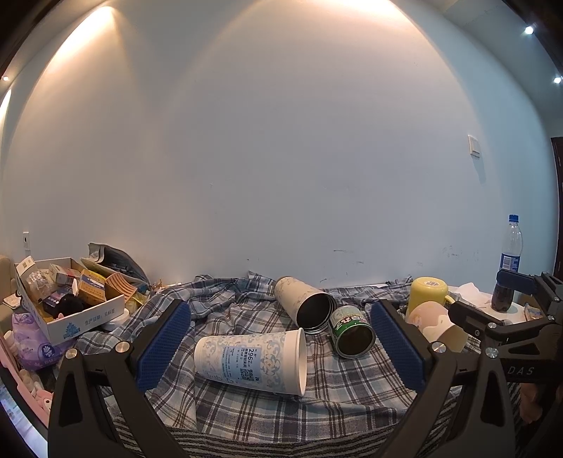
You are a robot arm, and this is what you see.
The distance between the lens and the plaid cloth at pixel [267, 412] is 19 cm.
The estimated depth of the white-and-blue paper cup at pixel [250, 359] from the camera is 21 cm.
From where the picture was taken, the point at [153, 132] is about 51 cm away.
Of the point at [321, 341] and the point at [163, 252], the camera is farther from the point at [163, 252].
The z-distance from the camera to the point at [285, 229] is 59 cm.
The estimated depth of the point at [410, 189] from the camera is 60 cm.
